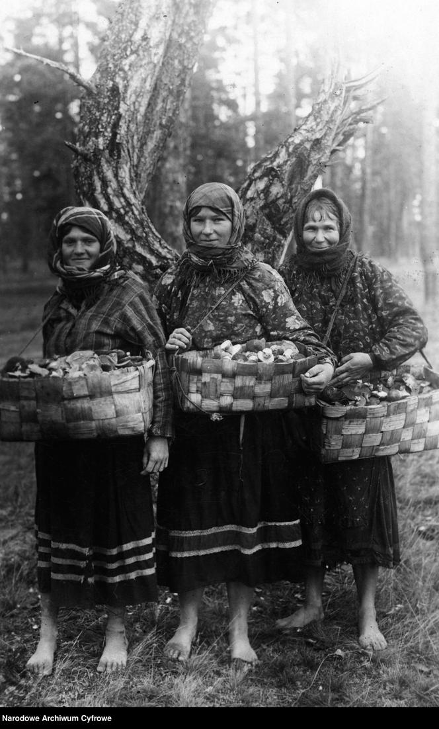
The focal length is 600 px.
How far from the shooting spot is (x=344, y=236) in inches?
115

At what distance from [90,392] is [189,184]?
7.92 metres

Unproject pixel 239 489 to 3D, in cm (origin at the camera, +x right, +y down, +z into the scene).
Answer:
(9, 57, 276)

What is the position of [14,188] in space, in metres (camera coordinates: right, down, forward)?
(-7.74, -6.62, 22.61)

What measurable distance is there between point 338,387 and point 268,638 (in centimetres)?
141

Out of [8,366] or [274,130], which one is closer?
[8,366]

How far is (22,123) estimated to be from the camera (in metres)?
16.9

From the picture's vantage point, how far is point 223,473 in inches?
109

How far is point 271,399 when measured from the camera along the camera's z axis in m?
2.47

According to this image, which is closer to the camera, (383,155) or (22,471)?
(22,471)

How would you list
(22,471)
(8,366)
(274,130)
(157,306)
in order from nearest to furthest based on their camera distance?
(8,366), (157,306), (22,471), (274,130)

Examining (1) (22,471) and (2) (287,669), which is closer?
(2) (287,669)

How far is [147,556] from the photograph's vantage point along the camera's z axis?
269cm

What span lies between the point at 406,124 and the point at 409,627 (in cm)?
1745

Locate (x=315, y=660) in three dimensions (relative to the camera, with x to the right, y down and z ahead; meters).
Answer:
(0.46, 1.41, 2.86)

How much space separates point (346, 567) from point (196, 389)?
2071 mm

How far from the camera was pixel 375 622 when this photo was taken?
9.95 ft

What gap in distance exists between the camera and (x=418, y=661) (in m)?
2.88

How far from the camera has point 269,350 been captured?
2.50 metres

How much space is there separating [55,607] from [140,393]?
1.18 meters

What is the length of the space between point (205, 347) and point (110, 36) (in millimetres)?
2378

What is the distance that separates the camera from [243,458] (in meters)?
2.74

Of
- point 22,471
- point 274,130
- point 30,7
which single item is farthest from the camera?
point 274,130
